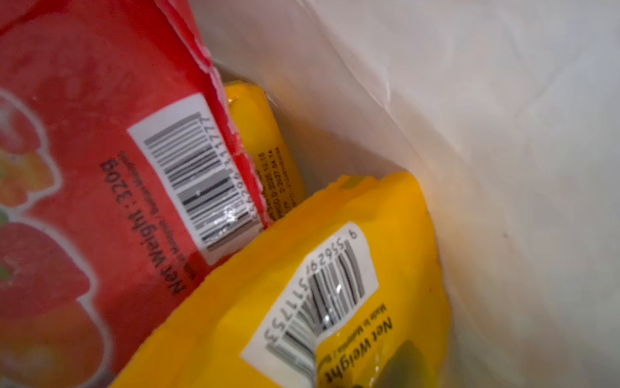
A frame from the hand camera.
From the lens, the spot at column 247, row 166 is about 10.1 cm away.
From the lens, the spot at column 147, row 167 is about 9.5 cm away.
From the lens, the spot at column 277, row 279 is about 7.6 cm away.
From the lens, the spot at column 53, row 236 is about 9.2 cm away.
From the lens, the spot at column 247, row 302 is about 7.3 cm away.
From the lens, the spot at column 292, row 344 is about 7.4 cm away.
